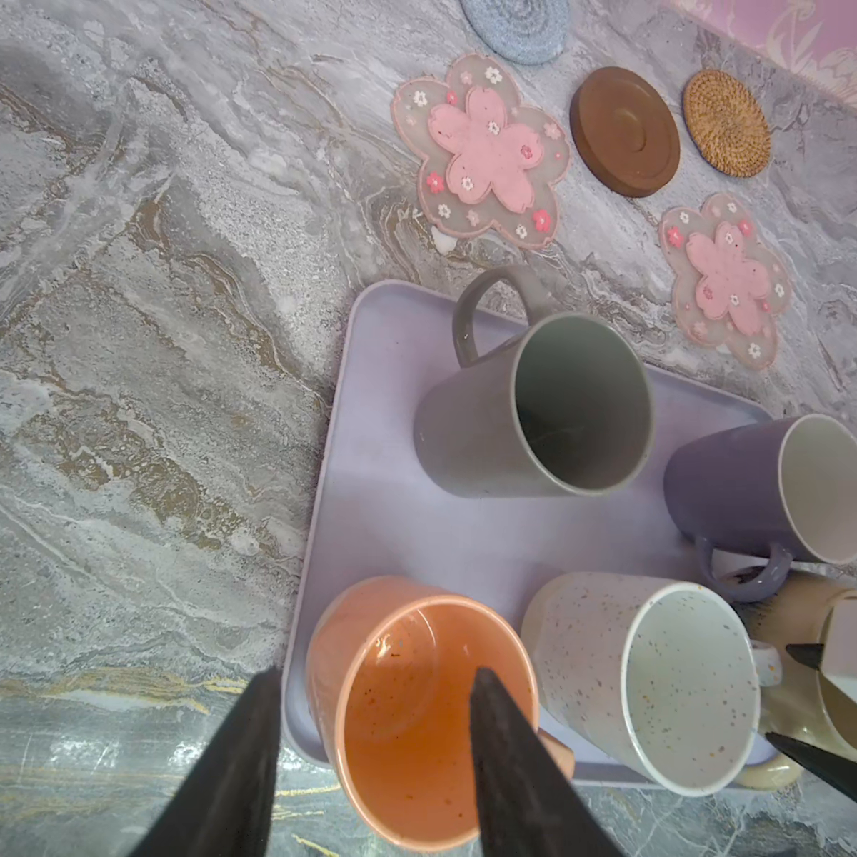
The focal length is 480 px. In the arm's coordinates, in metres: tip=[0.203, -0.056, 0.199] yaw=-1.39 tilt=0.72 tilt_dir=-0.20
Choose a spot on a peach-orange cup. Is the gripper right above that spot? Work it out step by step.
Peach-orange cup: pixel (393, 713)
Spot straight below the gripper: (267, 582)
Gap right in the image ≈ 0.070 m
Gap up in the image ≈ -0.067 m
Image right, in the arm's axes = (cos(yaw), sin(yaw)) = (cos(-1.39), sin(-1.39)) = (0.180, -0.984)
Image up, in the arm's axes = (-sin(yaw), cos(yaw)) = (0.984, 0.180)
Move = gap right × image right + gap up × image up = 0.070 × (0.180, -0.984) + (-0.067) × (0.984, 0.180) = (-0.053, -0.081) m
New position = tip + move = (0.203, -0.056) + (-0.053, -0.081) = (0.150, -0.137) m
Length of the move = √((-0.053)² + (-0.081)²) = 0.097 m
Lined up (within 0.02 m)? 0.097 ≥ 0.02, so no
